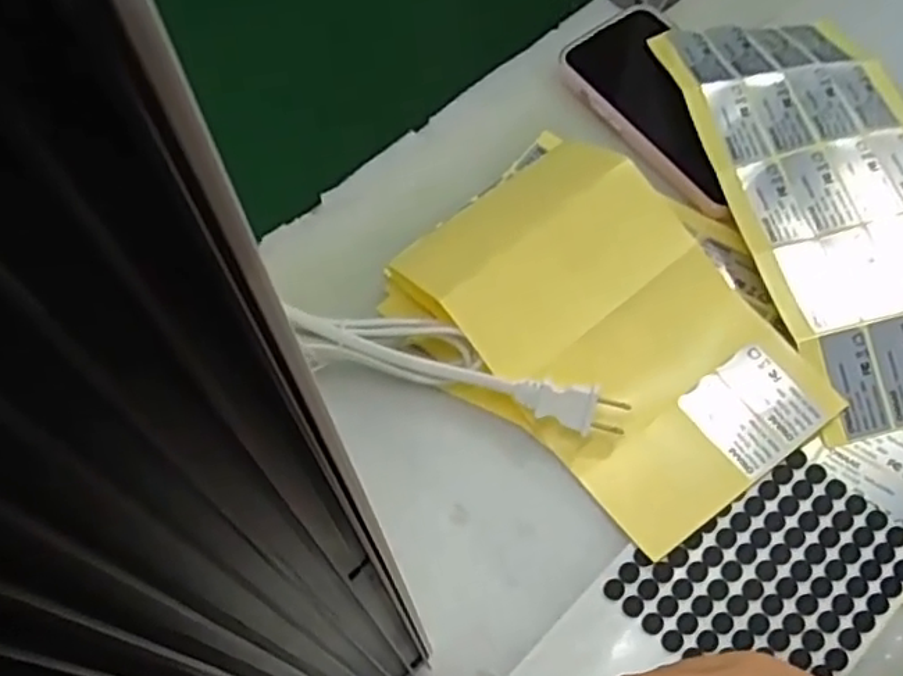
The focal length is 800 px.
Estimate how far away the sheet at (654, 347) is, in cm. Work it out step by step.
Opposite edges: (483, 193), (735, 501)
Real size ≈ 19.7 cm
Size in the image = √((735 - 483)² + (501 - 193)²) = 398 px
Distance = focal length · real size / size in the image = 800 · 19.7 / 398 = 39.6 cm
